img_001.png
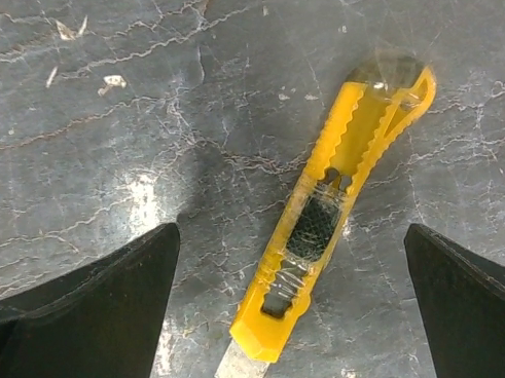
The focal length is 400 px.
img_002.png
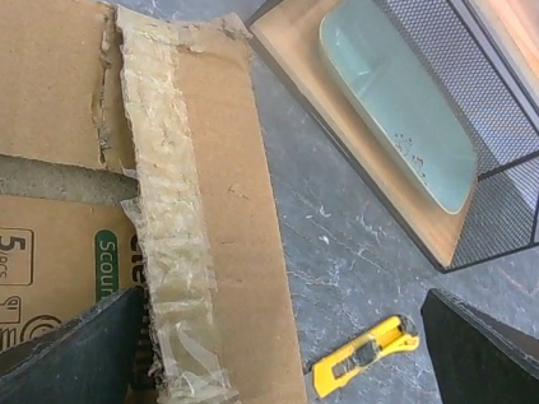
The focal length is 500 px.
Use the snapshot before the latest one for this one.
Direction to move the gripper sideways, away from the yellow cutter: left.
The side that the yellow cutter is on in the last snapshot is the right.
